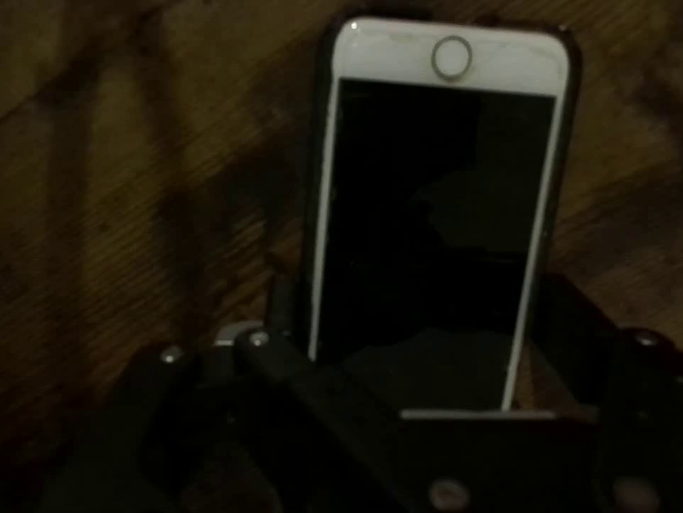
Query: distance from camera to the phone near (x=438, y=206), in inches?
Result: 6.0 inches
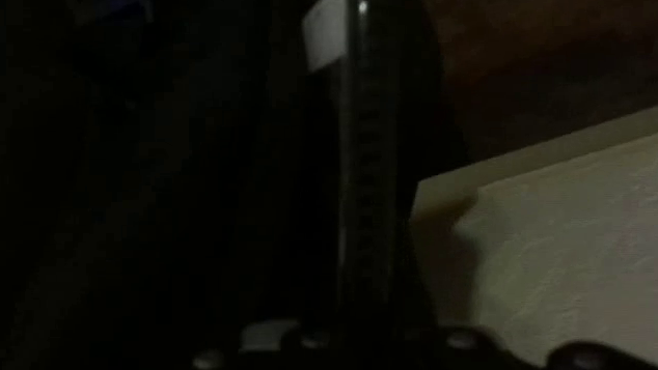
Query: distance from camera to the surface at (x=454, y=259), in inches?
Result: 14.0 inches
